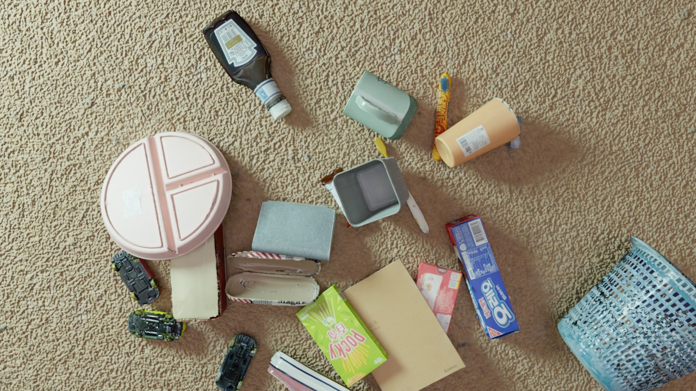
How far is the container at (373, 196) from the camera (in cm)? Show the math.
Edges: (338, 204), (403, 178)
Actual size ≈ 11.5 cm
Size in the image = sqrt((403 - 338)^2 + (204 - 178)^2) = 70 px
Focal length ≈ 500 px
Depth = focal length * actual size / size in the image = 500 * 11.5 / 70 = 82.1 cm
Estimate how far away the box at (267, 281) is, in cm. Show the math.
Edges: (226, 281), (320, 289)
Actual size ≈ 16.0 cm
Size in the image = sqrt((320 - 226)^2 + (289 - 281)^2) = 94 px
Depth = focal length * actual size / size in the image = 500 * 16.0 / 94 = 85.1 cm
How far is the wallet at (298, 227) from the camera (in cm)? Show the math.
Edges: (256, 223), (332, 234)
Actual size ≈ 13.1 cm
Size in the image = sqrt((332 - 256)^2 + (234 - 223)^2) = 77 px
Depth = focal length * actual size / size in the image = 500 * 13.1 / 77 = 85.1 cm
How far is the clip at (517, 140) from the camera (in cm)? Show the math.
Edges: (520, 117), (508, 149)
Actual size ≈ 5.9 cm
Size in the image = sqrt((520 - 508)^2 + (149 - 117)^2) = 34 px
Depth = focal length * actual size / size in the image = 500 * 5.9 / 34 = 86.8 cm
